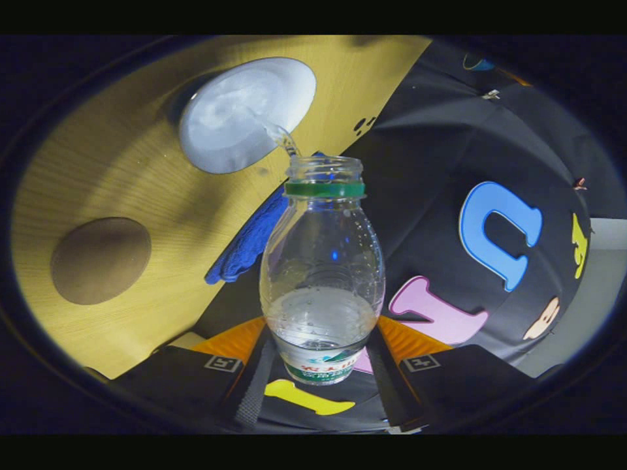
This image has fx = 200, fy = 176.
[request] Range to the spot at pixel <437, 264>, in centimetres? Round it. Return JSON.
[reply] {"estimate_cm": 40}
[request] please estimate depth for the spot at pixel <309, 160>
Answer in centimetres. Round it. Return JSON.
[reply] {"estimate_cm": 8}
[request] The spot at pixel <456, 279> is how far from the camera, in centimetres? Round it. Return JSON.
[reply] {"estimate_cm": 38}
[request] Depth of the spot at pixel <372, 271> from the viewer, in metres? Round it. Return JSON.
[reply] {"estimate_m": 0.09}
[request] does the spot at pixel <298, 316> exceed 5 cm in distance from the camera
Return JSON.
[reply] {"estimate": true}
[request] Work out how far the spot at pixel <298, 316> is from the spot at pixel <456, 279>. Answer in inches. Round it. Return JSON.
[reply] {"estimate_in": 19}
